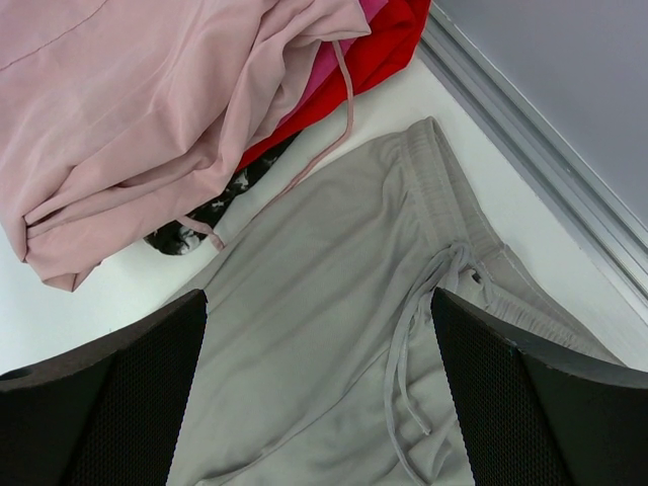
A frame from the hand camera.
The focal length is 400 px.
How far would I have to move to get from pixel (471,320) to pixel (437,379) in a straight line?
(1) 4.6in
(2) 9.1in
(2)
Between pixel (132,302) and pixel (122,80), how far is it?
(1) 19.2in
(2) 9.0in
(2)
How far is pixel (437,379) from where the picture was taken?
(1) 12.6in
(2) 7.4in
(1)
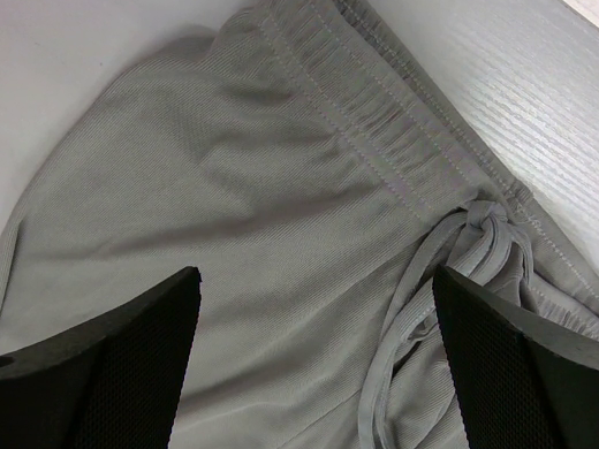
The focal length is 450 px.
How far would I have to move to get from pixel (212,440) to pixel (91,100) in a straight line?
(1) 8.5in
(2) 17.3in
(1)
Between pixel (73,383) and pixel (364,43), how far is it?
(1) 8.5in
(2) 5.8in
(2)
How far is pixel (91,100) from where the picture was taken?
(1) 9.1in
(2) 4.9in
(1)
